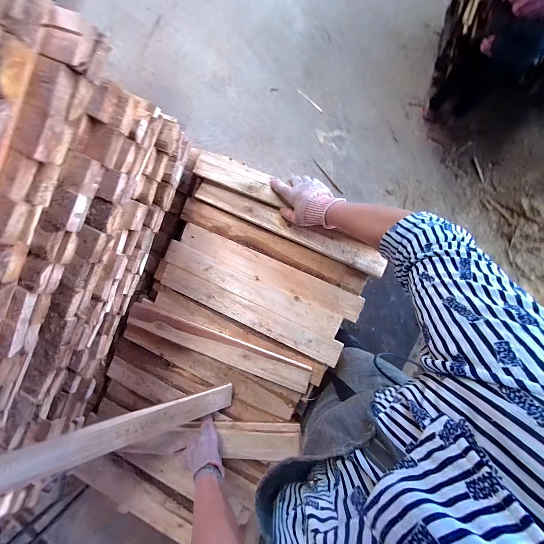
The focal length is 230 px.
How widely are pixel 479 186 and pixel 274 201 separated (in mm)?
2295

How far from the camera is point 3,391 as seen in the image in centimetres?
42.5

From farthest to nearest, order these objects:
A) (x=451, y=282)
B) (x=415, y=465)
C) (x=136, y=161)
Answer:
(x=136, y=161) > (x=451, y=282) > (x=415, y=465)

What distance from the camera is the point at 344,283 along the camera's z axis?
0.553 meters

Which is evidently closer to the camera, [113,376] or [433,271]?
[433,271]

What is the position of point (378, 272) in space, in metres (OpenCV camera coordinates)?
(0.245, 0.000, 0.526)

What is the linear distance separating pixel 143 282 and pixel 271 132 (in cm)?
200.1

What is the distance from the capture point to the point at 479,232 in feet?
6.593

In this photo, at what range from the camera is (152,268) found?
2.177 feet

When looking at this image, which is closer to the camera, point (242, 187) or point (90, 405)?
point (242, 187)

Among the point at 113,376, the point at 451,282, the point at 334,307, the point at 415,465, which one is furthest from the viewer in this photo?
the point at 113,376

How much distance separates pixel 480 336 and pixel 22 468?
2.304ft

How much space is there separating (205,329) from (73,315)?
0.270 m

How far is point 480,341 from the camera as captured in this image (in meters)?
0.183

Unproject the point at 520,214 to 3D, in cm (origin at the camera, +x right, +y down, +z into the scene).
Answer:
(209.3, -48.2, 193.6)

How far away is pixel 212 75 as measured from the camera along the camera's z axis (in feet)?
7.128

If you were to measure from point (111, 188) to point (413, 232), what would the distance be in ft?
1.709

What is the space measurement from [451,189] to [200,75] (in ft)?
8.241

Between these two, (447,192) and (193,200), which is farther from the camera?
(447,192)

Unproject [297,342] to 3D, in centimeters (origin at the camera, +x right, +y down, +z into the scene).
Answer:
(6.3, 17.5, 57.1)

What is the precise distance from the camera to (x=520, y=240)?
1.900 meters

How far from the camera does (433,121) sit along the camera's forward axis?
6.665 feet

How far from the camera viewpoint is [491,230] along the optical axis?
76.59 inches
